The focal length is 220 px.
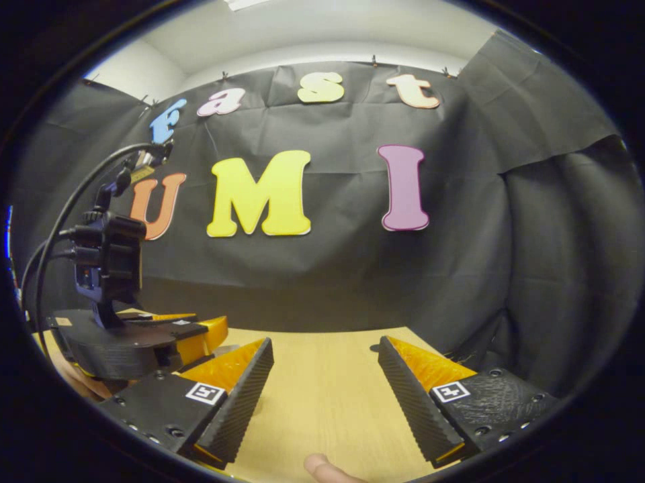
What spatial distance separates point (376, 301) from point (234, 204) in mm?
571

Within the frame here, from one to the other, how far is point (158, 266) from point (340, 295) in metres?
0.637

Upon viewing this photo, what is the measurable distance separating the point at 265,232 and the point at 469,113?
925 millimetres

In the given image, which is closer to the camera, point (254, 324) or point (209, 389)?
point (209, 389)

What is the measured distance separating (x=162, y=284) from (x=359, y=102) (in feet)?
3.458

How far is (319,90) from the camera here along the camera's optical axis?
2.241 ft

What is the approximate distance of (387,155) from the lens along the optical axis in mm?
591

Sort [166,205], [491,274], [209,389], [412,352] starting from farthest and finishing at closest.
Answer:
[166,205], [491,274], [412,352], [209,389]

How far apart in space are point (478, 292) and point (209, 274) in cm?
87.9

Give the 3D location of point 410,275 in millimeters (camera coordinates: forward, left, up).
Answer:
(604, -265, -115)

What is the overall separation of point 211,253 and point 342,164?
1.742 ft

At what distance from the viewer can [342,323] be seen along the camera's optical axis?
2.028 feet

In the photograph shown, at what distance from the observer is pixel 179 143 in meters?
0.674

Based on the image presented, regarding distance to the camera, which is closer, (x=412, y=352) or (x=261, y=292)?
(x=412, y=352)

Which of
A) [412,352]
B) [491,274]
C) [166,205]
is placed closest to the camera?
[412,352]

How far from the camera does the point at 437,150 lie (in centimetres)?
58.1

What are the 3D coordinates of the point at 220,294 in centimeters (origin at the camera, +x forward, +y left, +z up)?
(61.2, 32.8, -18.8)

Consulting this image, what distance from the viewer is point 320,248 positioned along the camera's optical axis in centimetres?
61.3

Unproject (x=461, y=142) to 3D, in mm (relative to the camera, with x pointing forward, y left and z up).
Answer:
(567, -487, 405)

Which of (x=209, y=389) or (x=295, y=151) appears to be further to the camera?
(x=295, y=151)

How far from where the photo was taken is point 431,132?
58.2 cm

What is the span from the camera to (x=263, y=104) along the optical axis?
706mm

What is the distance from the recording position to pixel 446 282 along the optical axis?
0.591m
